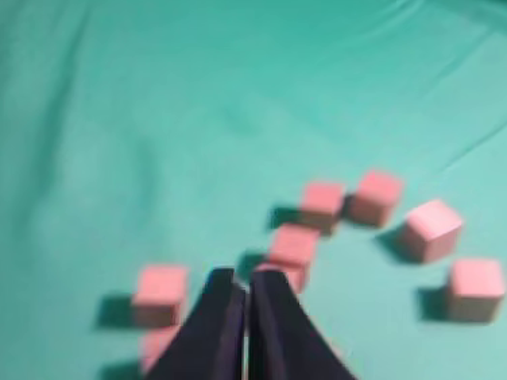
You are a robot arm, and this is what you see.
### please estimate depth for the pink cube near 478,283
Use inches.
Somewhere near 17.6 inches.

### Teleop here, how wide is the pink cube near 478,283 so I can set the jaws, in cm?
Probably around 3.7 centimetres.

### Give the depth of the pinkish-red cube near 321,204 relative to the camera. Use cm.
The camera is 50.6 centimetres from the pinkish-red cube near 321,204.

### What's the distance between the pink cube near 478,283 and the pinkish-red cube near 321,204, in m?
0.123 metres or so.

